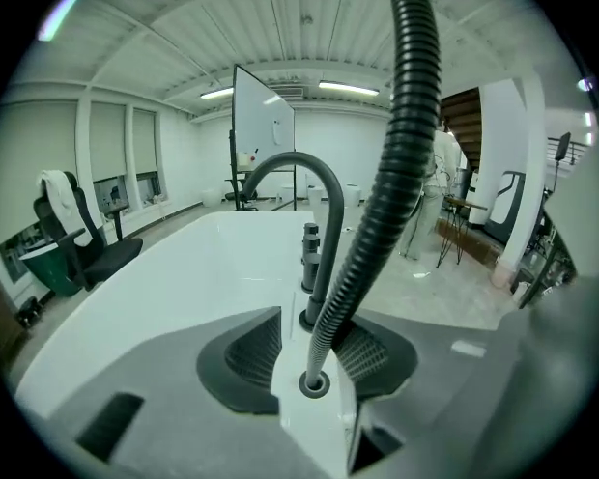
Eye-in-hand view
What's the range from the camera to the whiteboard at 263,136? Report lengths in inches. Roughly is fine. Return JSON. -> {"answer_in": 46}
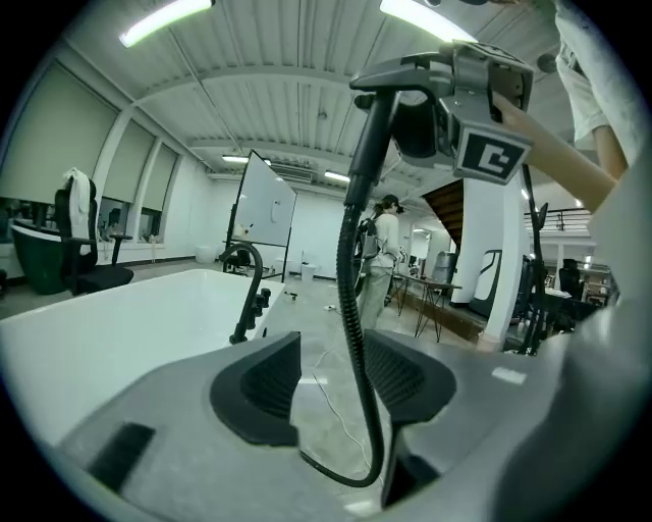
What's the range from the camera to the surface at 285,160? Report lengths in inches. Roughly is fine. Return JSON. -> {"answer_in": 131}
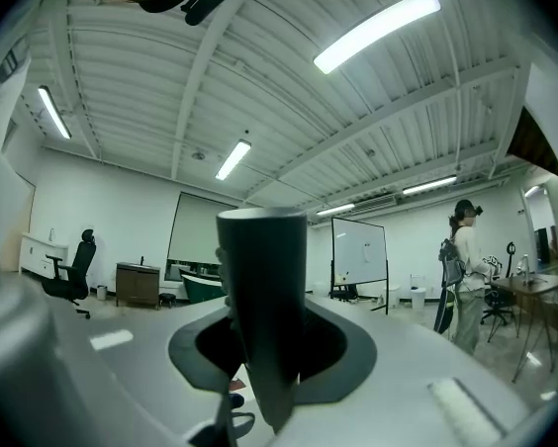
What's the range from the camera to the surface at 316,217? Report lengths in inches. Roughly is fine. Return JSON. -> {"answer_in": 216}
